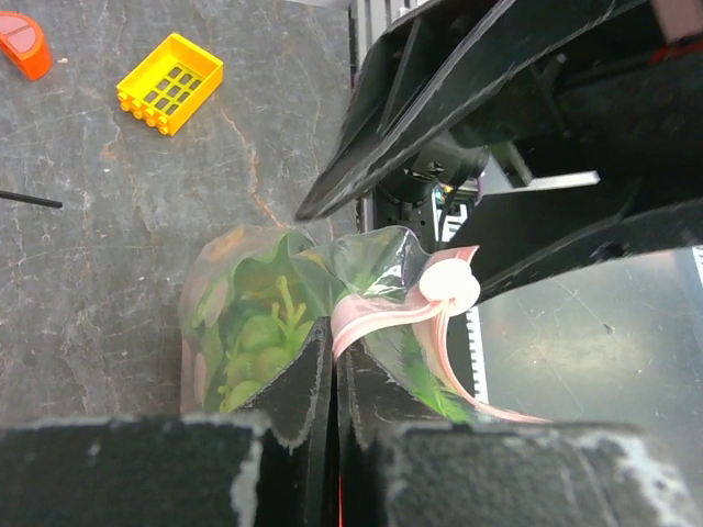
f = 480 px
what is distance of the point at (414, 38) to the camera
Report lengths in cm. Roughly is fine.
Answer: 16
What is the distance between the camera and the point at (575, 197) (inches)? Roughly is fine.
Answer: 7
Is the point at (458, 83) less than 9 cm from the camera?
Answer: No.
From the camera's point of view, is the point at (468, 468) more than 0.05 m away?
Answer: No.
